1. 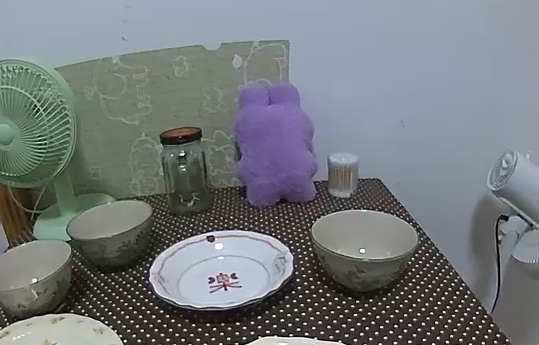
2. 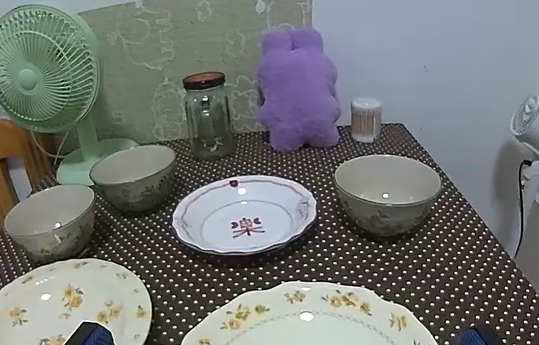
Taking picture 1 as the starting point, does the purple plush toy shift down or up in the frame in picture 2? up
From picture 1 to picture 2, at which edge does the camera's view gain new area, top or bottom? bottom
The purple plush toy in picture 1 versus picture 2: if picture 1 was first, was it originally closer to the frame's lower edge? yes
